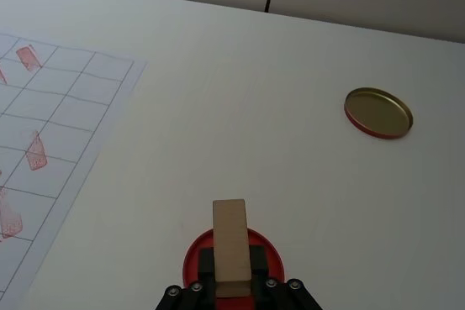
What is the longest dimension of the stamp @ column 231, row 241 in centimetres? A rough figure will do. Answer: 5 cm
Of the stamp @ column 231, row 241 and the round brass-coloured lid @ column 378, row 112, which lies nearer to the camera? Answer: the stamp
What distance separates the stamp @ column 231, row 241 from the round brass-coloured lid @ column 378, row 112 in centimetres? A rough figure will do. Answer: 22 cm
